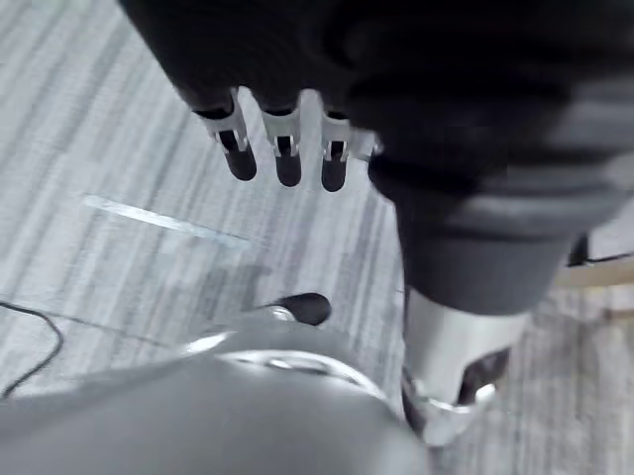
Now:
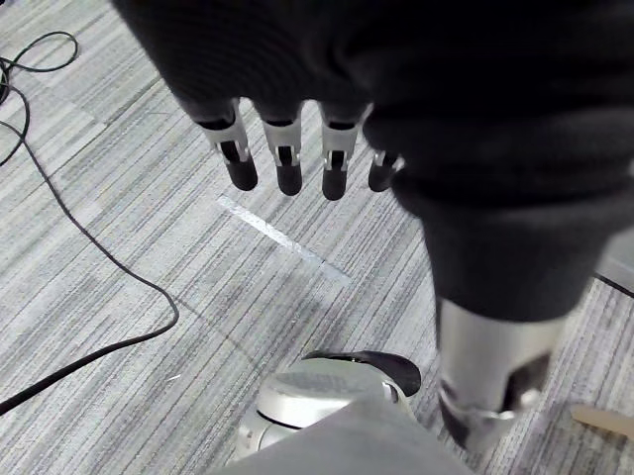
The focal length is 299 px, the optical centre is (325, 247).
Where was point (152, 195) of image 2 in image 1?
[5, 215]
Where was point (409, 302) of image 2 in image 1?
[306, 246]
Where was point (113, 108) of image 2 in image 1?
out of view
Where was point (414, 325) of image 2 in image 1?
[315, 263]
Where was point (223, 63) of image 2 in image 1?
on the gripper
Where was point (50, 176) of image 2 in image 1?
out of view
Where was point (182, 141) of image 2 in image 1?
[19, 147]
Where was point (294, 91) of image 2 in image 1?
on the gripper
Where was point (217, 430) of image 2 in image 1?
hidden
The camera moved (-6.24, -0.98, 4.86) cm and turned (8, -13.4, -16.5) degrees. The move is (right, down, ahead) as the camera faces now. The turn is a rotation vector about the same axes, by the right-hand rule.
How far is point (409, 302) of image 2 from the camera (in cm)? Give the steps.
Same point in image 1: (306, 246)
Lens distortion: small
With the camera's turn undone = (306, 246) rotated by (-8, 13.4, 16.5) degrees = (371, 293)
Shift in x = 371 - 409 = -38 px
Pixels from centre = 371 - 325 = 46 px
Depth = (focal length × move right - pixels from centre × move ahead) / shift = (299 × (-6.24) - 46 × 4.86) / (-38) = (-1865.76 - 223.56) / (-38) = -2089.32 / (-38) = 55.0 cm
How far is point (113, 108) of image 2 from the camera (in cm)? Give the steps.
Same point in image 1: out of view, so can't triangulate
Depth ≈ 71.9 cm
